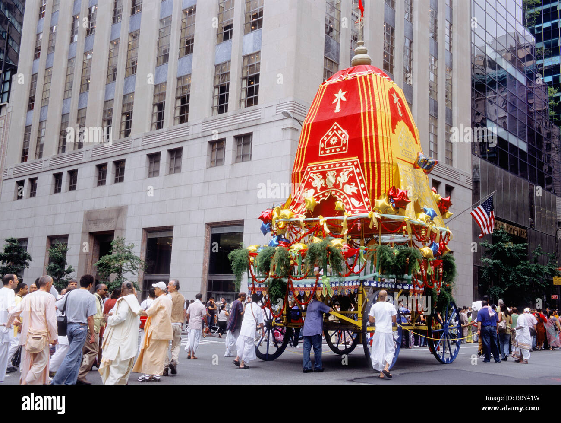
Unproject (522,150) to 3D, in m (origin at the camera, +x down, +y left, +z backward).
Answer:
(-5.42, -21.53, -47.44)

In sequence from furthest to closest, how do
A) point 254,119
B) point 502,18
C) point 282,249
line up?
1. point 502,18
2. point 254,119
3. point 282,249

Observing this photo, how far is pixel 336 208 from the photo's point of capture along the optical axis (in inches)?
531

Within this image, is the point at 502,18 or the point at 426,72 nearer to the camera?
the point at 426,72

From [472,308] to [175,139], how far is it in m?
19.7

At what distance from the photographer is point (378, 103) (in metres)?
14.4

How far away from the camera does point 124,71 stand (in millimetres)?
37062

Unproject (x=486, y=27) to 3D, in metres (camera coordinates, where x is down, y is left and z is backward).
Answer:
(-15.70, -17.60, -45.62)

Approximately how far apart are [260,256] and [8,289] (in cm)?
561

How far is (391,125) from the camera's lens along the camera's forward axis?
562 inches

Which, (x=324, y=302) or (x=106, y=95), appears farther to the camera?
(x=106, y=95)

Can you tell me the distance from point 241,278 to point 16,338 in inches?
215

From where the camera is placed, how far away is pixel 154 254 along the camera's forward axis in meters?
33.2

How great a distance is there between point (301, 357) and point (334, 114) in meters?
7.40

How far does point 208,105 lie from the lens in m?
32.2

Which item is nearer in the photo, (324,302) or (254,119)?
(324,302)

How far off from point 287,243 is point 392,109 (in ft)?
15.4

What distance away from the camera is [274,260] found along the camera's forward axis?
12.9 m

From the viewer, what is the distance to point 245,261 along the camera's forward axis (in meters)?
13.9

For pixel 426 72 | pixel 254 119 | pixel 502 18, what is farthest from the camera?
pixel 502 18

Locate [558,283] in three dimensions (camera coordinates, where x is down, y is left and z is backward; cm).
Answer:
(549, -2114, -4056)

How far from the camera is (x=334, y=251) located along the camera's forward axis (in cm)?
1222

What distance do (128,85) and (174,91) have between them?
4.59 m
